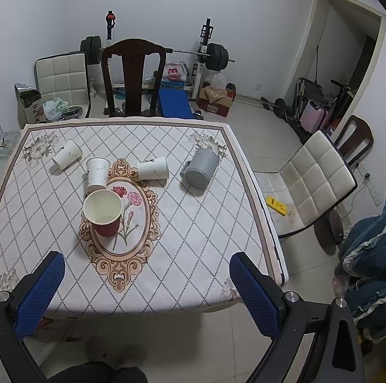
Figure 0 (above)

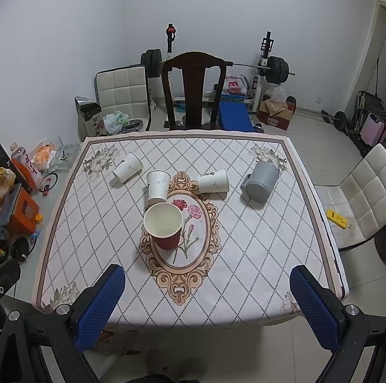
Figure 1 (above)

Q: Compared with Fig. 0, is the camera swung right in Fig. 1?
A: No
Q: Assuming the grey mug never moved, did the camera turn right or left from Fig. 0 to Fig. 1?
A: Left
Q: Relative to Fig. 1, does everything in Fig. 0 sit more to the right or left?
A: Left
